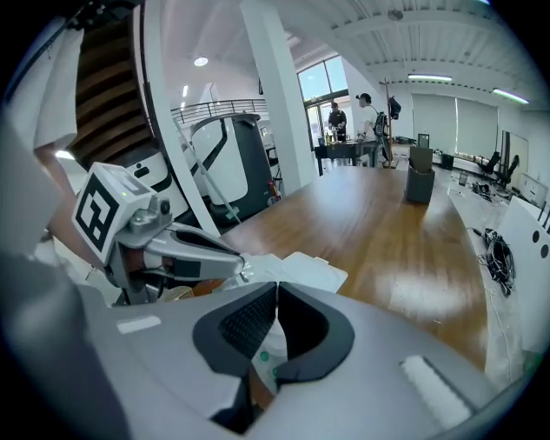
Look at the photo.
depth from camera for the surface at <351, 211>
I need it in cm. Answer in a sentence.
The z-distance from the camera to the surface at <351, 211> is 33.0 cm.
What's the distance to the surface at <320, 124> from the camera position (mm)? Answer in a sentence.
The z-distance from the camera to the surface at <320, 124> is 5430 mm.
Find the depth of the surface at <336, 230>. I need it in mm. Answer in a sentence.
The surface at <336, 230> is at a depth of 285 mm.
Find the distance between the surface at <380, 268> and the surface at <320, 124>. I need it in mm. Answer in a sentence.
The vector from the surface at <380, 268> to the surface at <320, 124> has a length of 7402 mm.
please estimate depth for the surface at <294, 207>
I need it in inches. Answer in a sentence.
In camera coordinates, the surface at <294, 207> has a depth of 16.7 in.
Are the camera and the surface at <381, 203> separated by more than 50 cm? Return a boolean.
false
